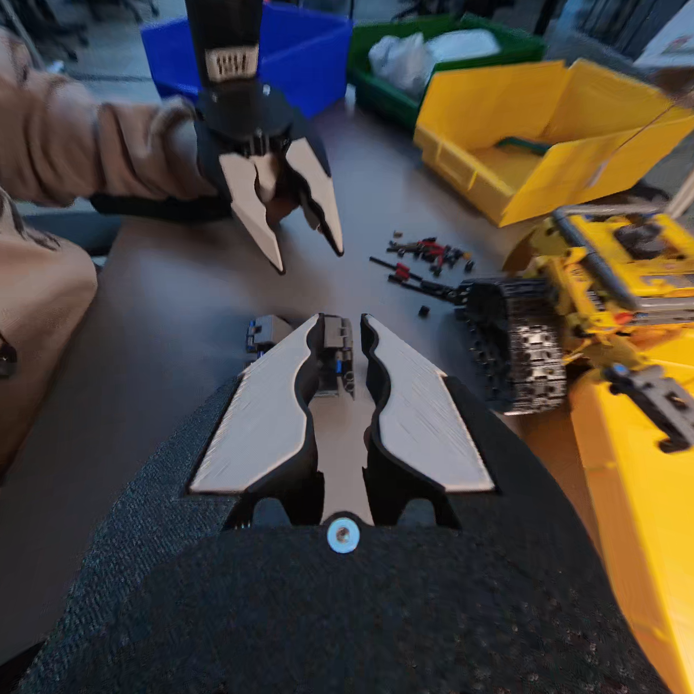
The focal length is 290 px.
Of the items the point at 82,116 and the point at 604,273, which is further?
the point at 82,116

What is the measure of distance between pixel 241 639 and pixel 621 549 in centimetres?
21.9

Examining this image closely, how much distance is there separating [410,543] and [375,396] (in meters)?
0.064

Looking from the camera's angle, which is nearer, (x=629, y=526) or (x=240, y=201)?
(x=629, y=526)

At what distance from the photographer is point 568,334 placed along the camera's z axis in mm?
207

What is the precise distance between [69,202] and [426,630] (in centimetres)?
50.2

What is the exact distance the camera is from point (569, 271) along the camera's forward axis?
0.597ft

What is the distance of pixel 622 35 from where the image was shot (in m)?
3.540

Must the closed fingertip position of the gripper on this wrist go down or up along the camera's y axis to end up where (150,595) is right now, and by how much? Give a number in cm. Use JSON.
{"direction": "down", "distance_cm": 5.2}

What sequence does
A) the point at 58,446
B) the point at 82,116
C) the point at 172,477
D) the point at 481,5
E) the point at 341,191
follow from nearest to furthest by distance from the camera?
the point at 172,477 → the point at 58,446 → the point at 82,116 → the point at 341,191 → the point at 481,5

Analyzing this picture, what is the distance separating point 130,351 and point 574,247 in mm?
349

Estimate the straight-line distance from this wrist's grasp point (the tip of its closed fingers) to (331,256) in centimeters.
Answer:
20.3

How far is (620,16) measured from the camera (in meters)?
3.534

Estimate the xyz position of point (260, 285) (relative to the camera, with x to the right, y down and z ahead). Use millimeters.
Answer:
(-91, -64, 303)

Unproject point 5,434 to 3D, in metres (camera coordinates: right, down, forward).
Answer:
(-0.238, 0.061, 0.203)

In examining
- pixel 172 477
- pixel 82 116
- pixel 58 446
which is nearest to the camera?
pixel 172 477

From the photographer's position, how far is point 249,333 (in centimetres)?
22.4

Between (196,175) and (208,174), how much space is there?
0.347ft

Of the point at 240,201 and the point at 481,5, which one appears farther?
the point at 481,5

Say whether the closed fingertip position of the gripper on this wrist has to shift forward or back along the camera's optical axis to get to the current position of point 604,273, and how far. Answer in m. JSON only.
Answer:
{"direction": "forward", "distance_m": 0.019}

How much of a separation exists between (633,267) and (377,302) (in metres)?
0.188

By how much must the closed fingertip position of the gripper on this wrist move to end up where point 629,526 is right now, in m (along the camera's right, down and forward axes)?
(0.156, 0.113, 0.007)

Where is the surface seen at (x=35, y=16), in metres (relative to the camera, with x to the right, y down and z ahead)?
(-2.593, -2.749, 2.422)

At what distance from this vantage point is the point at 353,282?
0.314 m

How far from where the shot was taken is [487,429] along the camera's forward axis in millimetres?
77

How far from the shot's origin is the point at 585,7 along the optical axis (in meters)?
3.839

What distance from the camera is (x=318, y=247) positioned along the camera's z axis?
1.118 feet
